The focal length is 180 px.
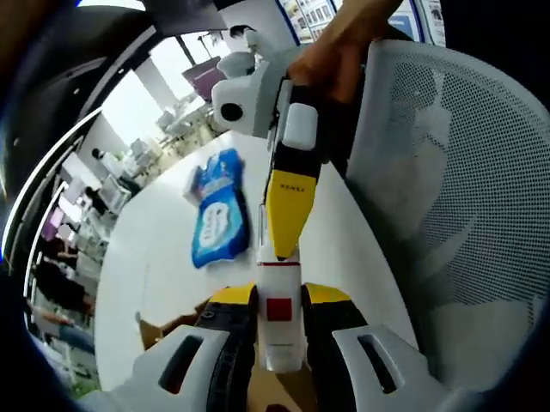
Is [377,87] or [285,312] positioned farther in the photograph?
[377,87]

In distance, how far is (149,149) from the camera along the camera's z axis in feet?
10.806

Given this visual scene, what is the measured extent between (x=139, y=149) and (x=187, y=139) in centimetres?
125.1

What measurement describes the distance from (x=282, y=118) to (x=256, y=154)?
1.316 ft

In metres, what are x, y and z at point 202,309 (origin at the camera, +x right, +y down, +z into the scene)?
(-0.100, 0.132, 0.186)

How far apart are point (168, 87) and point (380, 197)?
525.4 cm

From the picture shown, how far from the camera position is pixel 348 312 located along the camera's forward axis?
0.233 feet

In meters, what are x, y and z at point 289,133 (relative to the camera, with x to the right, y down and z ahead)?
(0.005, -0.043, 0.103)

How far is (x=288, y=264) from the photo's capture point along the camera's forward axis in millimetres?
111

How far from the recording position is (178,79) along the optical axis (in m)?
3.251

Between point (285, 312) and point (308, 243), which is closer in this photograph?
point (285, 312)

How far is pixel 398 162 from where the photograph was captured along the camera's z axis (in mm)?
207

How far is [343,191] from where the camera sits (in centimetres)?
31.6

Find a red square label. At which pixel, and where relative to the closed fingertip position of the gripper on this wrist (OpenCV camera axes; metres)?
[278,309], offset (0.001, 0.014, -0.026)

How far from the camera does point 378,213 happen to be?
0.274 meters

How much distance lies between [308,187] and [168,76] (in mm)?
5290

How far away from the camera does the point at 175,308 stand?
11.57 inches

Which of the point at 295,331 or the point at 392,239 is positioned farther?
the point at 392,239
